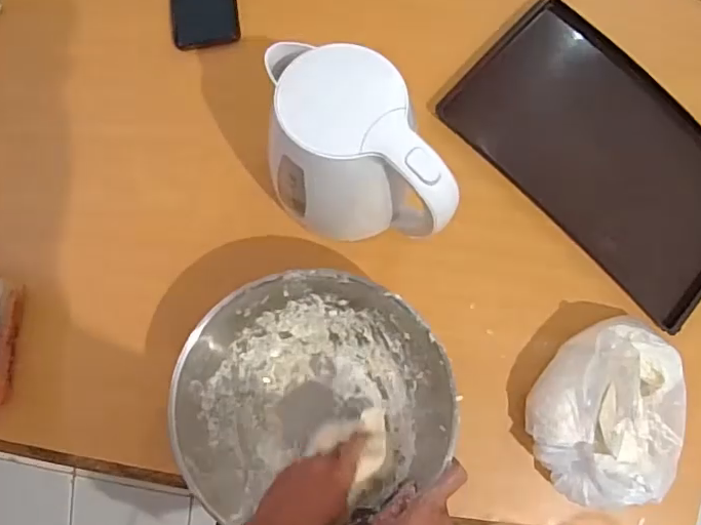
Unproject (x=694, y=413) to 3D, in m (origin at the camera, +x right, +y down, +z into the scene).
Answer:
(0.406, 0.154, 0.645)

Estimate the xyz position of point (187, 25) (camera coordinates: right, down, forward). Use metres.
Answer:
(-0.185, -0.294, 0.711)

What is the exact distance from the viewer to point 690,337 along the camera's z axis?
0.654 m

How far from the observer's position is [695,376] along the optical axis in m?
0.648

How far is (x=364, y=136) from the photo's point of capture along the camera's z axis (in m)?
0.480

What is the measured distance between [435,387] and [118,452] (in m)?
0.352

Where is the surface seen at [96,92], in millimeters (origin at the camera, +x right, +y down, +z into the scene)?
(-296, -216, 702)

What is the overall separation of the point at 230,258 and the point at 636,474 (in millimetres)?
497

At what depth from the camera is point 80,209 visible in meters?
0.689

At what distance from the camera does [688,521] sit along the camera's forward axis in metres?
0.647

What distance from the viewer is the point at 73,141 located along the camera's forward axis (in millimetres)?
698

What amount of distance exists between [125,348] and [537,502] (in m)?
0.488

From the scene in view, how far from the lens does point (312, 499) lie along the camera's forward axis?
1.699ft

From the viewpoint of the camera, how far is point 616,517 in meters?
0.638

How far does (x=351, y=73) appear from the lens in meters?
0.493
